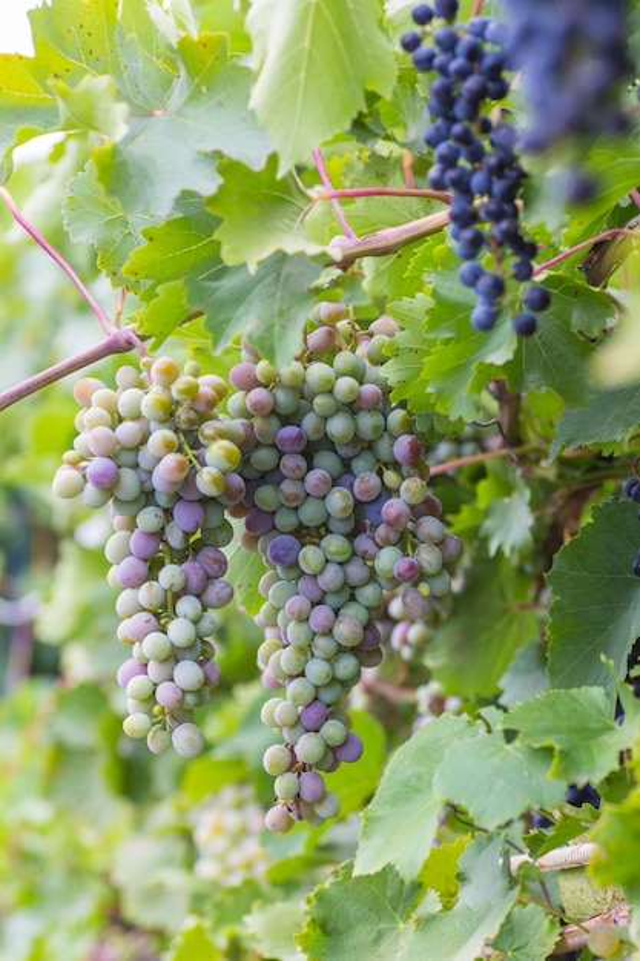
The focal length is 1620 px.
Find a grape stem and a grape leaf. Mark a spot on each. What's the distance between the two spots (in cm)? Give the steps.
Grape stem: pixel (381, 194), depth ≈ 71.9 cm
Grape leaf: pixel (407, 802), depth ≈ 70.2 cm
Gap across the image ≈ 26.6 cm
Depth gap = 71.9 − 70.2 = 1.7 cm
Distance = √(gap across the image² + depth gap²) = √(26.6² + 1.7²) = 26.7 cm
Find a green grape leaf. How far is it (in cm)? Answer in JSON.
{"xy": [188, 131], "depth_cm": 67.8}
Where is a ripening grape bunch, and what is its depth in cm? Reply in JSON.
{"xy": [329, 539], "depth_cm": 72.2}
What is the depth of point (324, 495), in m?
0.721
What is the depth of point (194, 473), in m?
0.701
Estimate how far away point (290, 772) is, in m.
0.723
